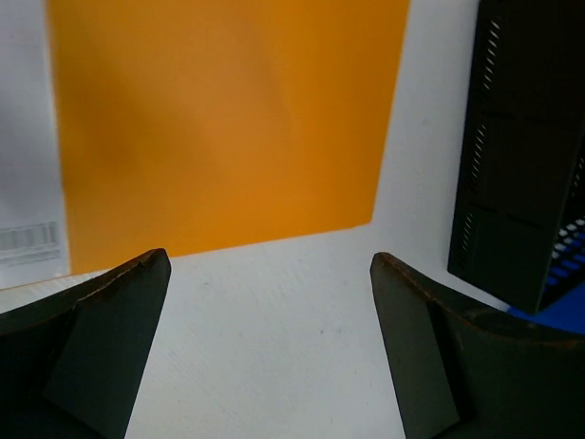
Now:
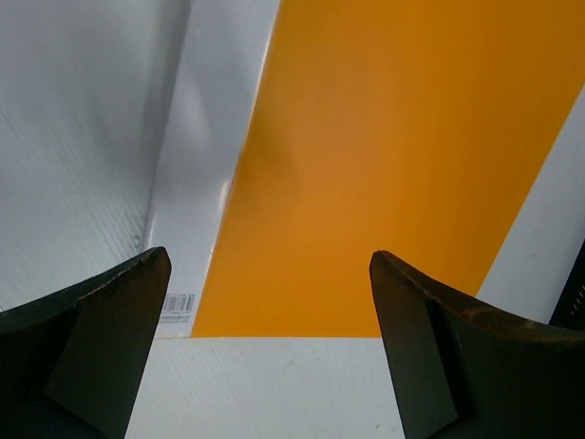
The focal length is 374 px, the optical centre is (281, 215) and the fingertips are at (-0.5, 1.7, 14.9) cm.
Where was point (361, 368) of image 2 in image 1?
[286, 274]
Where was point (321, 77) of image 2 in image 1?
out of view
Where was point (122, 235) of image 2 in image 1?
out of view
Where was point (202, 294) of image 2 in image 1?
[67, 220]
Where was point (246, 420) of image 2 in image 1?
[178, 359]
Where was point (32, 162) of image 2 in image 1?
out of view
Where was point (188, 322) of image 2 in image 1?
[61, 257]
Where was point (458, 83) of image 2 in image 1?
out of view
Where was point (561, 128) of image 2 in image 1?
out of view
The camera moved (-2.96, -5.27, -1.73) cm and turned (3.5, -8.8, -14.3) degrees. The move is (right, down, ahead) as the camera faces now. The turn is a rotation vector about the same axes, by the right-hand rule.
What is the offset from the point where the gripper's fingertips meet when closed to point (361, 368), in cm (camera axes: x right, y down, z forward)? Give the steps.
In image 1: (286, 274)
Lens distortion: small
Corrected for the turn = (286, 274) rotated by (-3.5, 8.8, 14.3) degrees = (326, 305)
Disparity in y = 305 - 368 = -63 px
Pixels from centre = 305 - 215 = 90 px
Depth = (focal length · move down - pixels from centre · move ahead) / disparity = (374 · (-5.27) - 90 · (-1.73)) / (-63) = (-1970.98 - (-155.7)) / (-63) = -1815.28 / (-63) = 28.8 cm
Right of the camera = (x - centre x) · depth / focal length = (361 - 281) · 28.8 / 374 = 6.2 cm
Down from the camera = (y - centre y) · depth / focal length = (368 - 215) · 28.8 / 374 = 11.8 cm
Offset = (right, down, depth) - fingertips = (6.2, 11.8, 28.8) - (-0.5, 1.7, 14.9) = (6.7, 10.1, 13.9) cm
Between the fingers? no
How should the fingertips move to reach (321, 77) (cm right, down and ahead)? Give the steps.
In image 1: out of view, so can't triangulate
Depth by eye ≈ 18.4 cm
Right of the camera = (x - centre x) · depth / focal length = (321 - 281) · 18.4 / 374 = 2.0 cm
Down from the camera = (y - centre y) · depth / focal length = (77 - 215) · 18.4 / 374 = -6.8 cm
Offset = (right, down, depth) - fingertips = (2.0, -6.8, 18.4) - (-0.5, 1.7, 14.9) = (2.5, -8.5, 3.5) cm
Between the fingers? no
